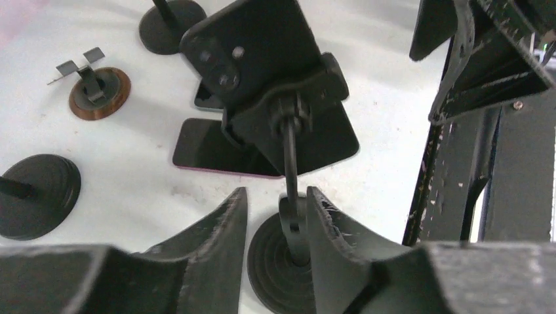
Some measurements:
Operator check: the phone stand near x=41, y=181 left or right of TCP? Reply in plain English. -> In the photo, the phone stand near x=41, y=181 is found to the left of the gripper.
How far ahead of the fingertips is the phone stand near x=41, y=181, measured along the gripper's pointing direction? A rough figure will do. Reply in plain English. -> Measured along the approach axis, the fingertips are short of the phone stand near x=41, y=181 by 0.13 m.
